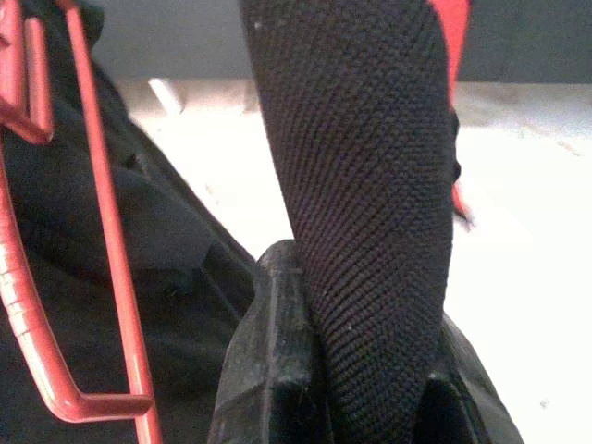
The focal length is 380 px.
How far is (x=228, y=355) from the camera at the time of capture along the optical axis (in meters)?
0.068

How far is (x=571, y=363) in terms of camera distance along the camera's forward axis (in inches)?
25.73

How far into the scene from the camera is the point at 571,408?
621 millimetres

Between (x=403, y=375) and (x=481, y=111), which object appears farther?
(x=481, y=111)

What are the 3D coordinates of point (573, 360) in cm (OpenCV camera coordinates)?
(48.2, 24.5, 65.5)

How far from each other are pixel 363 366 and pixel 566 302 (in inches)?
32.59

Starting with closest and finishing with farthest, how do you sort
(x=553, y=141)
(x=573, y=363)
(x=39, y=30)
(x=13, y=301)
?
(x=13, y=301) < (x=39, y=30) < (x=573, y=363) < (x=553, y=141)

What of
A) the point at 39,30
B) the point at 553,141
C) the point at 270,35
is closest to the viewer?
the point at 270,35

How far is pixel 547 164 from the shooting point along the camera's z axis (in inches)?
33.74

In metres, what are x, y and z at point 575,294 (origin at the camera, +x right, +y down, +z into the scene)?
(0.527, 0.140, 0.711)

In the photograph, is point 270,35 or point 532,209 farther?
point 532,209

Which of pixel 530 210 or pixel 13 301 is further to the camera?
pixel 530 210

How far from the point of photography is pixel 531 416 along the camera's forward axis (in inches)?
24.65

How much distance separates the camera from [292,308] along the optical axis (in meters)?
0.066

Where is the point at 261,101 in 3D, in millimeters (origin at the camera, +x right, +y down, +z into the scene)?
(-6, -20, 61)

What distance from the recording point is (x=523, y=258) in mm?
766

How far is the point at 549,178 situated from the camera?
83.9 cm

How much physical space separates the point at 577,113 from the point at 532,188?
25.1 centimetres

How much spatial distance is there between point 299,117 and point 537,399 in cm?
77.7

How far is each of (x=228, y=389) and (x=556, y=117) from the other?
3.619 ft

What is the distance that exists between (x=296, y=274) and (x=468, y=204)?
0.869 m

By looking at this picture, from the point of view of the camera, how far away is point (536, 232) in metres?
0.787

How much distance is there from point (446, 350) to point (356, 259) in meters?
0.023
